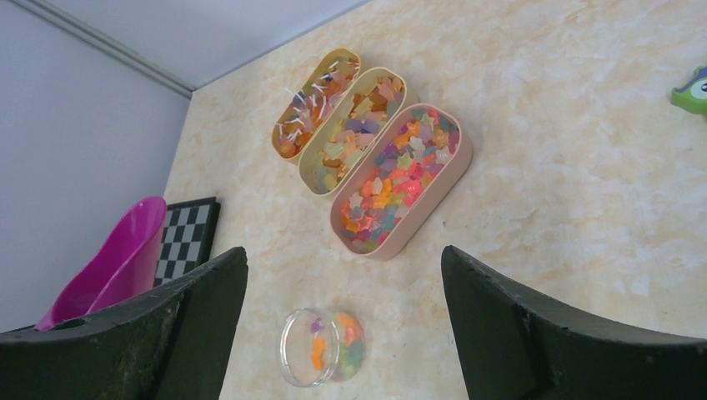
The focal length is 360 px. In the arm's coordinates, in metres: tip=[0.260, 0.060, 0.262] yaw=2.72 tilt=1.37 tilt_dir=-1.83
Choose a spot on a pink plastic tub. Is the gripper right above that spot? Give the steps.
Pink plastic tub: pixel (393, 242)
Going straight down, the gripper lands at: (510, 319)
Gap right in the picture ≈ -0.100 m
Gap up in the picture ≈ 0.087 m
Picture right, in the arm's axes = (cos(yaw), sin(yaw)) = (cos(2.72), sin(2.72)) = (-0.912, 0.409)
Picture up, in the arm's axes = (-sin(yaw), cos(yaw)) = (-0.409, -0.912)
Move = gap right × picture right + gap up × picture up = -0.100 × (-0.912, 0.409) + 0.087 × (-0.409, -0.912) = (0.056, -0.120) m
New position = tip + move = (0.260, 0.060) + (0.056, -0.120) = (0.316, -0.060) m
Length of the move = √(0.056² + (-0.120)²) = 0.132 m
Lined up (within 0.02 m)? 0.132 ≥ 0.02, so no
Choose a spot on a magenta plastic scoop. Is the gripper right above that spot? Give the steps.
Magenta plastic scoop: pixel (116, 277)
Going straight down, the gripper lands at: (510, 319)
Gap right in the picture ≈ -0.152 m
Gap up in the picture ≈ 0.005 m
Picture right, in the arm's axes = (cos(yaw), sin(yaw)) = (cos(2.72), sin(2.72)) = (-0.912, 0.409)
Picture up, in the arm's axes = (-sin(yaw), cos(yaw)) = (-0.409, -0.912)
Move = gap right × picture right + gap up × picture up = -0.152 × (-0.912, 0.409) + 0.005 × (-0.409, -0.912) = (0.137, -0.067) m
New position = tip + move = (0.260, 0.060) + (0.137, -0.067) = (0.397, -0.007) m
Length of the move = √(0.137² + (-0.067)²) = 0.153 m
Lined up (within 0.02 m)? 0.153 ≥ 0.02, so no
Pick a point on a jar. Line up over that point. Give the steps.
Jar: pixel (323, 346)
Going straight down, the gripper lands at: (510, 319)
Gap right in the picture ≈ -0.190 m
Gap up in the picture ≈ -0.018 m
Picture right, in the arm's axes = (cos(yaw), sin(yaw)) = (cos(2.72), sin(2.72)) = (-0.912, 0.409)
Picture up, in the arm's axes = (-sin(yaw), cos(yaw)) = (-0.409, -0.912)
Move = gap right × picture right + gap up × picture up = -0.190 × (-0.912, 0.409) + (-0.018) × (-0.409, -0.912) = (0.181, -0.061) m
New position = tip + move = (0.260, 0.060) + (0.181, -0.061) = (0.441, -0.001) m
Length of the move = √(0.181² + (-0.061)²) = 0.191 m
Already lined up (within 0.02 m)? 0.191 ≥ 0.02, so no
